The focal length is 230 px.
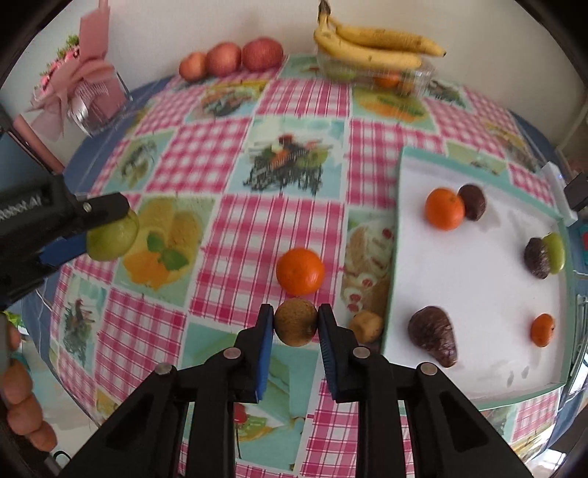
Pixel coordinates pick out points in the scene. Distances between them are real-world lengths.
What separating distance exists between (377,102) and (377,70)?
5.2 cm

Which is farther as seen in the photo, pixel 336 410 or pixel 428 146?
pixel 428 146

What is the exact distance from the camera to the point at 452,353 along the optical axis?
0.121 metres

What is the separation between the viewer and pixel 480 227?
17.1 centimetres

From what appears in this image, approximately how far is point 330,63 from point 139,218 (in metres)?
0.321

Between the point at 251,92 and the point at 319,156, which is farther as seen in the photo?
the point at 251,92

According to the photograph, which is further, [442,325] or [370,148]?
[370,148]

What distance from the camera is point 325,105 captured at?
24.0 cm

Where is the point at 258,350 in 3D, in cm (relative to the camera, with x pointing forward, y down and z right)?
(7.6, 3.5, -1.2)

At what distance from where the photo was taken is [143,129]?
28.7cm

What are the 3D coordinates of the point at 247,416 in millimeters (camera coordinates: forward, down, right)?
(141, 128, -35)

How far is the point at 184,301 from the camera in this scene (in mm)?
181

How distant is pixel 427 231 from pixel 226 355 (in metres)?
0.187

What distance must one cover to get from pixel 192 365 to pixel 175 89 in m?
0.491

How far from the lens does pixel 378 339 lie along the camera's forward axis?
0.149m

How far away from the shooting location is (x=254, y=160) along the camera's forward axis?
0.740 ft

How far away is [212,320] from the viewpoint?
0.566 feet
